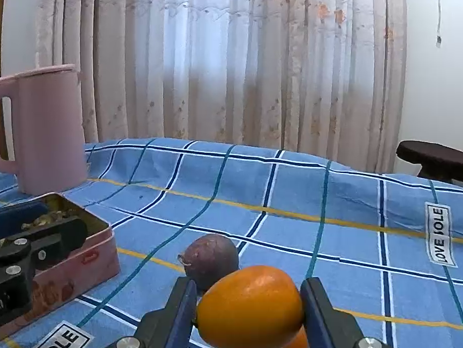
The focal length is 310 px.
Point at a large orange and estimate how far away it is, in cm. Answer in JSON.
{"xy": [252, 312], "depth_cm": 10.0}
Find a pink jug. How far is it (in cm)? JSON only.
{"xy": [47, 104], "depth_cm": 40.8}
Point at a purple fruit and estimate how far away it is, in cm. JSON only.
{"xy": [212, 257], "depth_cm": 24.5}
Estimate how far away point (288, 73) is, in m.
1.461
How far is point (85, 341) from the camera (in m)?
0.192
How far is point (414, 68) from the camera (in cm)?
206.0
